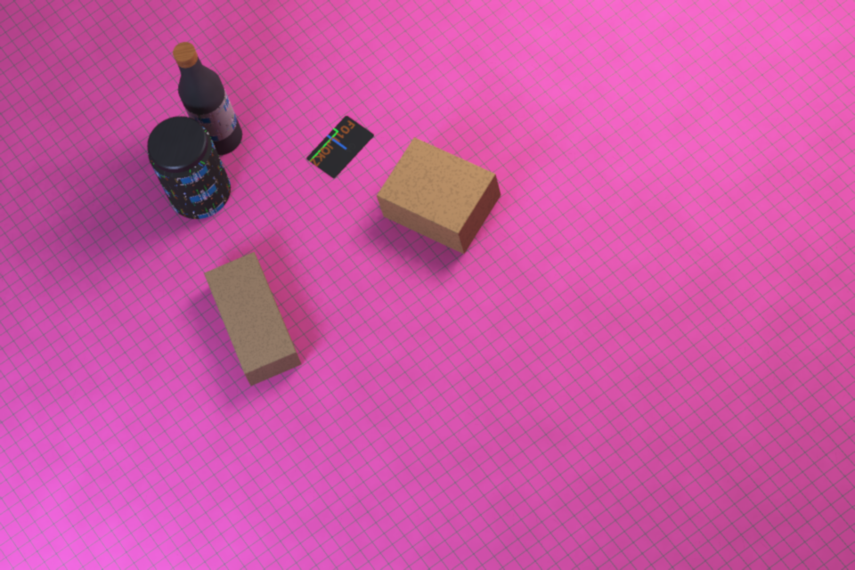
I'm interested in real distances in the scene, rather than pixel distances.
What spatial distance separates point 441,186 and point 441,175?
0.058 ft

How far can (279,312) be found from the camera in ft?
11.33

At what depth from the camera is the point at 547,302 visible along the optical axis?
11.314 ft

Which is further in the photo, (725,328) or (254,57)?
(254,57)

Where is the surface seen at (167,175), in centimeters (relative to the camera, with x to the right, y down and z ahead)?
(-34.6, -14.6, 346.9)

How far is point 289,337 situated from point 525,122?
45.3 cm

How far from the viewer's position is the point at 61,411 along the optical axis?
137.08 inches

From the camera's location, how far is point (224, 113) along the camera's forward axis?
3542mm

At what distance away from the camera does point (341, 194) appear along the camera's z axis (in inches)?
140.36

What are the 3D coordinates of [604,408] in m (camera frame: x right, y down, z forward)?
(0.229, 0.160, 3.370)

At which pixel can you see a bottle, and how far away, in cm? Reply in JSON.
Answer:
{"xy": [207, 100], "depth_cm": 349.3}

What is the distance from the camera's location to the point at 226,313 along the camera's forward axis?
346.4cm

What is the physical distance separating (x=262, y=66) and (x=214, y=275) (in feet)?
1.16

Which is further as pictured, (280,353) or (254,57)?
(254,57)

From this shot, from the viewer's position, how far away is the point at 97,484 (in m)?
3.43

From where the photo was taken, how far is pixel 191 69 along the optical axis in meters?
3.44

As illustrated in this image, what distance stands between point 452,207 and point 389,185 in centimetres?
9.4
